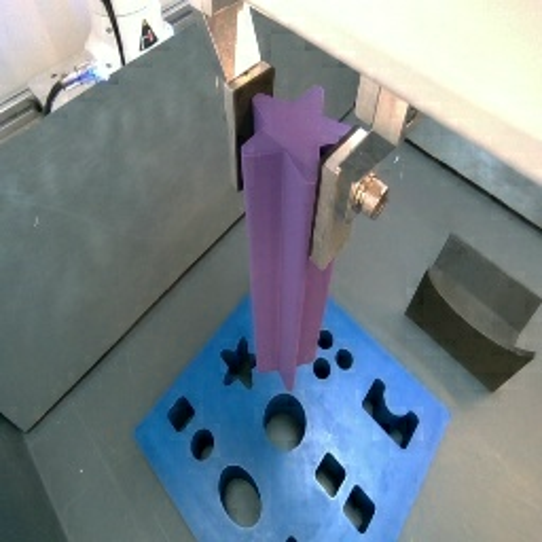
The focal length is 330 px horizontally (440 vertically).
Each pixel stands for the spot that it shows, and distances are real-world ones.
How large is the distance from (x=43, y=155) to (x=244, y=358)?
0.941 ft

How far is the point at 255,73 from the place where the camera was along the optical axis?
140 mm

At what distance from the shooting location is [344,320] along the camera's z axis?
0.380m

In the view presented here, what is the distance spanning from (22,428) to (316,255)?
39.8 centimetres

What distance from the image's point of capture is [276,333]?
8.20 inches

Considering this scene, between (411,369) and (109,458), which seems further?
(411,369)

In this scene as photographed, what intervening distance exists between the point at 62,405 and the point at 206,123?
1.081 feet

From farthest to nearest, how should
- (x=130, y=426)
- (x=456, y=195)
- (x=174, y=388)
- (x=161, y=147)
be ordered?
1. (x=456, y=195)
2. (x=161, y=147)
3. (x=130, y=426)
4. (x=174, y=388)

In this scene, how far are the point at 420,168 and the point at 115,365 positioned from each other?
52.4 centimetres

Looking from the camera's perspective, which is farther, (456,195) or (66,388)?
(456,195)

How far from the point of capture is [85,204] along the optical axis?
393 millimetres

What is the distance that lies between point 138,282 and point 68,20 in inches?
21.38

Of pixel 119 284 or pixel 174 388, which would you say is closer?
pixel 174 388

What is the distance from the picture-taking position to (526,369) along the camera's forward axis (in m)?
0.401

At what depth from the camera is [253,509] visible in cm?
33.9

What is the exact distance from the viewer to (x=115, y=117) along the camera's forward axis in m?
0.406

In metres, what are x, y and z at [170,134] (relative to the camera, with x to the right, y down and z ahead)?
(-0.126, -0.140, 0.443)

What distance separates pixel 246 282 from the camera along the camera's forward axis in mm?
464

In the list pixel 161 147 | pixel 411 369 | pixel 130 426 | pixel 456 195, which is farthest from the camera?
pixel 456 195

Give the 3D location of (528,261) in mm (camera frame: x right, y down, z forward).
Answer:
(379, -13, 472)

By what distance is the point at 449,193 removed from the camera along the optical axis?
0.533 metres

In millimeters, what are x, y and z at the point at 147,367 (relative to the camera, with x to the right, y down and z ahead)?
(-146, 88, 412)

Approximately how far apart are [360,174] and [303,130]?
0.033 meters
